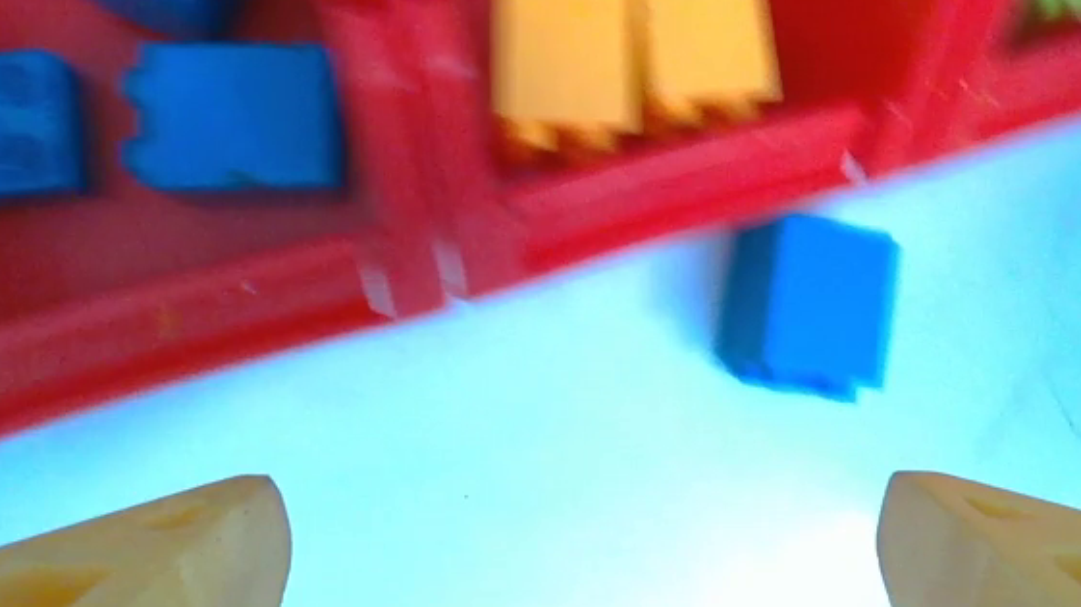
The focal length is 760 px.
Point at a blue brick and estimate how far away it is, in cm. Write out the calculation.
Location: (236, 116)
Opposite edges: (234, 45), (234, 189)
Size in pixels = 189 - 45 = 144 px
Actual size ≈ 3.2 cm
Distance from the camera = focal length * actual size / size in pixels = 760 * 3.2 / 144 = 16.9 cm
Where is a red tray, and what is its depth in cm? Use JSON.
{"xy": [43, 290], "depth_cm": 18.2}
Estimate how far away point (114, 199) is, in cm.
18.7
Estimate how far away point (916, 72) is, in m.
0.174
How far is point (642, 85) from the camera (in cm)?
18.5
